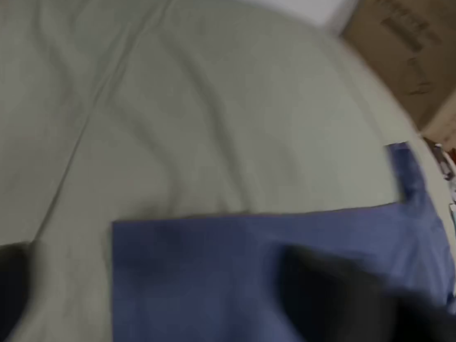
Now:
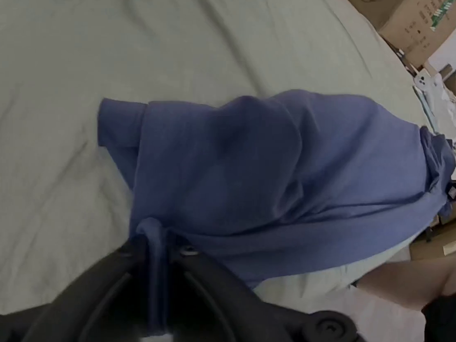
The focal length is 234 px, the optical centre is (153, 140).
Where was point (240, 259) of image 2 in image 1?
out of view
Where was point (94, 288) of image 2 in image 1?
on the gripper
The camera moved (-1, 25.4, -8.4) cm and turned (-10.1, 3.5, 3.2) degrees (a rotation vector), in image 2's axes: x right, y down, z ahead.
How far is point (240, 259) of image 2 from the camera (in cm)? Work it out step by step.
Same point in image 1: out of view, so can't triangulate
Estimated depth ≈ 13.3 cm
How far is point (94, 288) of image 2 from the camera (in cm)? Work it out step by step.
Same point in image 1: it moves with the camera, so can't triangulate
Estimated depth ≈ 6.4 cm
